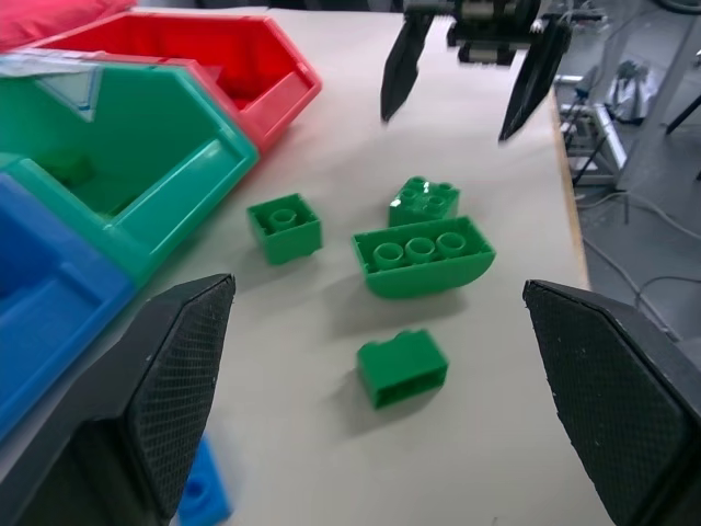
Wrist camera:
A crop window is centered on the small green studded block at pixel <286, 227>. To re-center it on the long green block at pixel <414, 260>, which way should it slide, right or left? right
Listing them left to right as the camera sees them, which should I name first, the long green block at pixel <414, 260> or the small green studded block at pixel <286, 227>? the small green studded block
